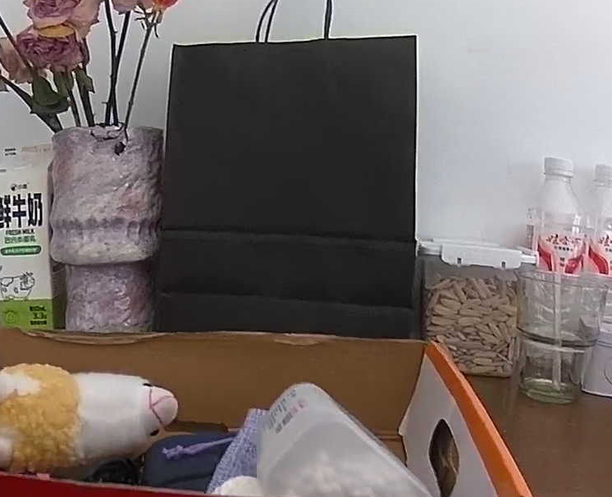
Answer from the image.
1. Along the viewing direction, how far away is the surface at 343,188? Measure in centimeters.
about 57.6 cm
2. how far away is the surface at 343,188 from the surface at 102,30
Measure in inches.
about 13.2 in
